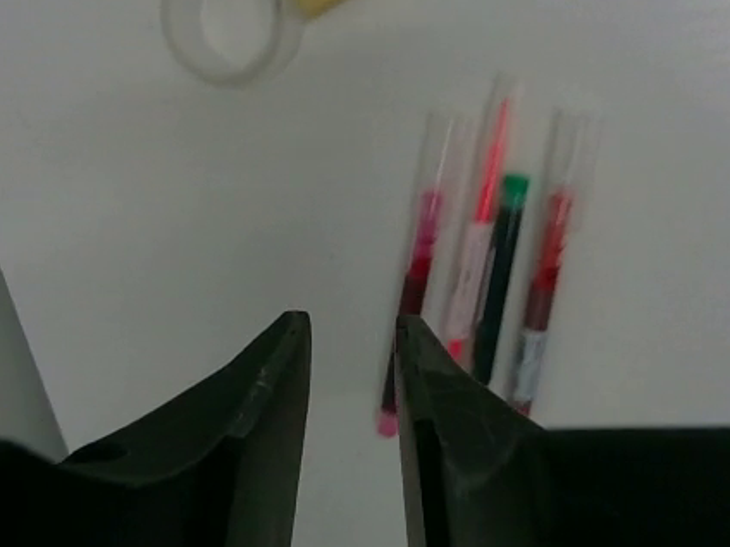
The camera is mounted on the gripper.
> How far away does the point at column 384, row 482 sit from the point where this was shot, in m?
The point at column 384, row 482 sits about 0.31 m away.
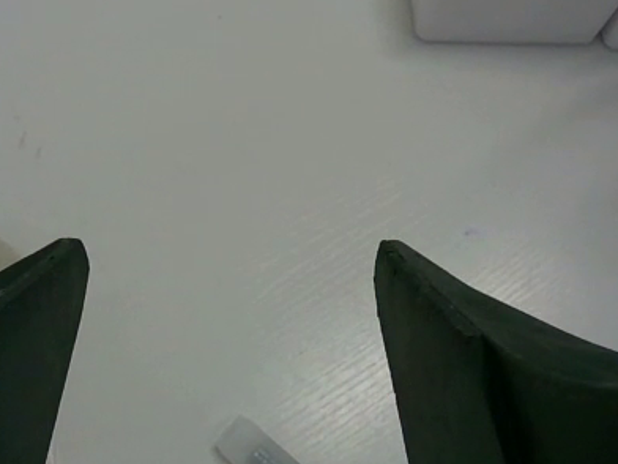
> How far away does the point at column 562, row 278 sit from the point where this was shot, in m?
The point at column 562, row 278 sits about 0.41 m away.
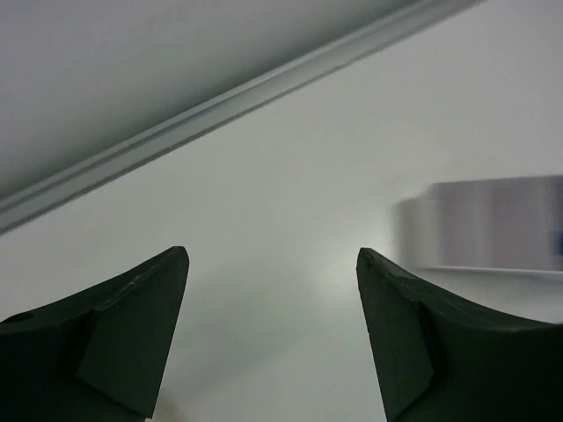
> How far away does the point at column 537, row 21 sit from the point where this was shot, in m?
The point at column 537, row 21 sits about 0.48 m away.
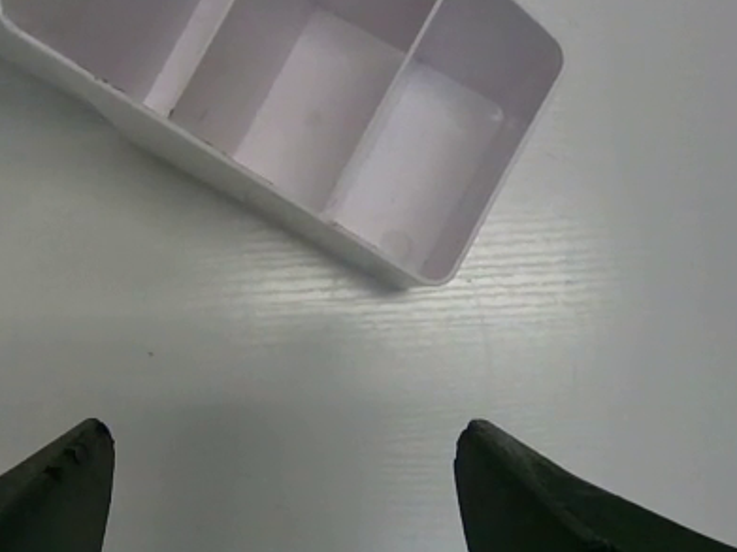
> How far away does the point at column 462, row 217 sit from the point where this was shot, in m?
The point at column 462, row 217 sits about 0.29 m away.
